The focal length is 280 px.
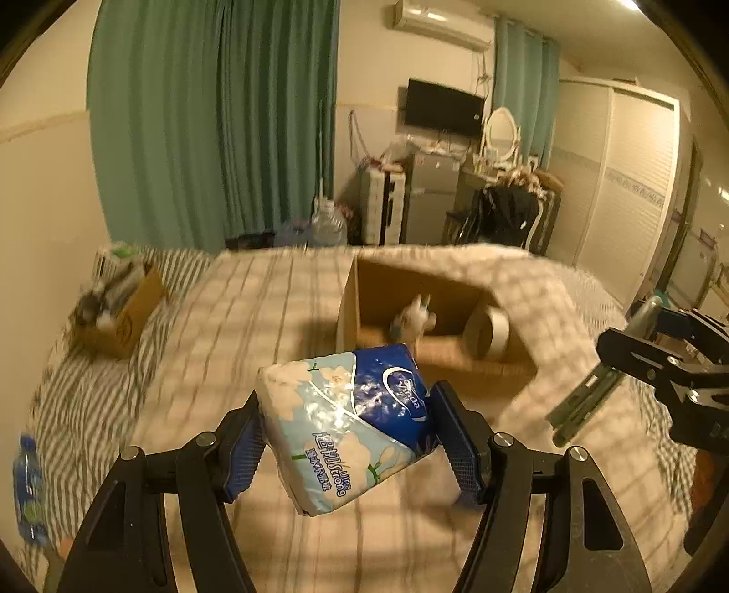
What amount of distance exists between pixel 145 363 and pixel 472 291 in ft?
1.811

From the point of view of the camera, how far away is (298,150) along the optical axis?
2.013 metres

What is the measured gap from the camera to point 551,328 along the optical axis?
40.5 cm

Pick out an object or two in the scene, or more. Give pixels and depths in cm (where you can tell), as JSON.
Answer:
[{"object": "open cardboard box", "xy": [456, 370], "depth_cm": 24.0}, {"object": "blue-capped water bottle", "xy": [30, 488]}, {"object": "small white toy", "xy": [413, 319], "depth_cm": 38.8}, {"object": "tape roll", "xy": [490, 330], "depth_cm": 33.7}]

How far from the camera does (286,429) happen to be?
3.31 inches

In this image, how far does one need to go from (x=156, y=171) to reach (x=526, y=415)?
1.494 m

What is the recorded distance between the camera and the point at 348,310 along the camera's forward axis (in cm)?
31.1

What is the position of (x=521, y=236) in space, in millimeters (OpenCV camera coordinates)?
(950, -431, 1347)

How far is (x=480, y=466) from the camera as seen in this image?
6.3cm

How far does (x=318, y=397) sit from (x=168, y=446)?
8.82 inches

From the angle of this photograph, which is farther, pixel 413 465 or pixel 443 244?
pixel 443 244

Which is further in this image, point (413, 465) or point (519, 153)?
point (519, 153)

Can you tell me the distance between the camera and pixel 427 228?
6.991 ft

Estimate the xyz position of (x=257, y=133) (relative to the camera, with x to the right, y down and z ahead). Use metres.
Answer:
(-0.782, -1.443, 1.842)

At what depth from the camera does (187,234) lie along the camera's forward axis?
1.347 meters

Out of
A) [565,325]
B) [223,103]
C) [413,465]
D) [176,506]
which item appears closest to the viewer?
[176,506]

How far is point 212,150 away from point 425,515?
7.546 feet

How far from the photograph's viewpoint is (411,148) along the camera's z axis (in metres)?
1.863
